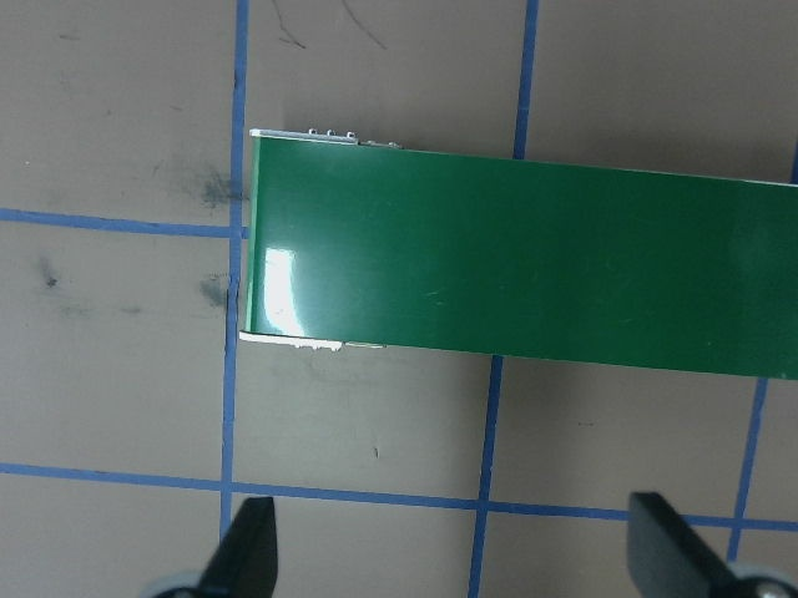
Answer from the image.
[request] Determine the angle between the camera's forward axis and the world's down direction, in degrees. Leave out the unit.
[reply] 8
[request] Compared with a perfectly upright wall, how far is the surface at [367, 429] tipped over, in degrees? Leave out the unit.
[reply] 90
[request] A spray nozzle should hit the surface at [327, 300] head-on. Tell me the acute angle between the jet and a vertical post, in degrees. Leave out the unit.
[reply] 1
